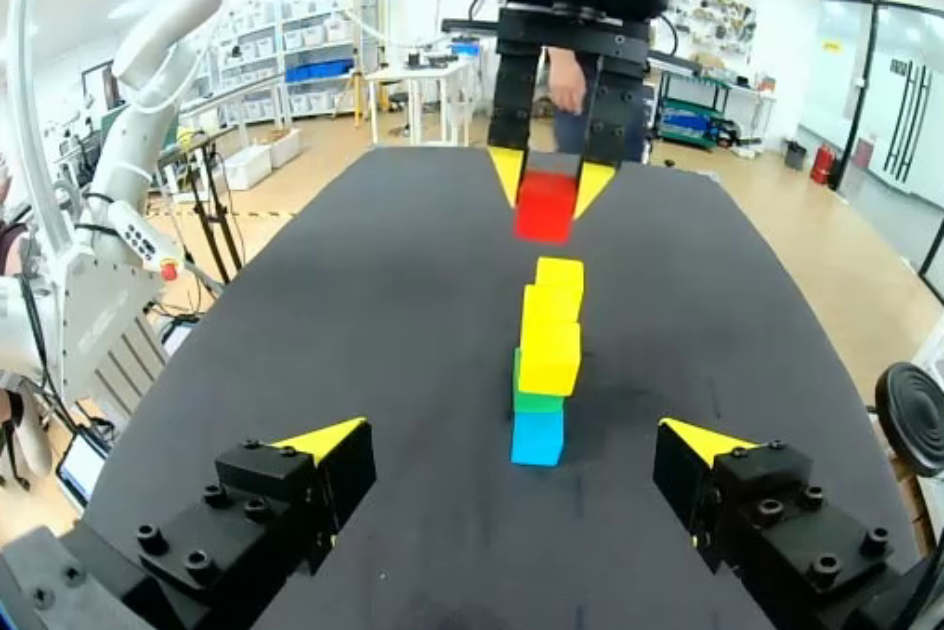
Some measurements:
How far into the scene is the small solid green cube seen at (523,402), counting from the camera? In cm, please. About 23.1 cm.
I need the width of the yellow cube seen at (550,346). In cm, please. 3.1 cm or so.
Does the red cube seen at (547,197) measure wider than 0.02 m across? Yes.
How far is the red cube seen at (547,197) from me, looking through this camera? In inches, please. Looks like 8.5 in.
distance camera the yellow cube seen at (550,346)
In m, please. The yellow cube seen at (550,346) sits about 0.203 m away.
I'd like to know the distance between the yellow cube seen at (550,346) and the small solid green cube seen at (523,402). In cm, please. approx 4.9 cm
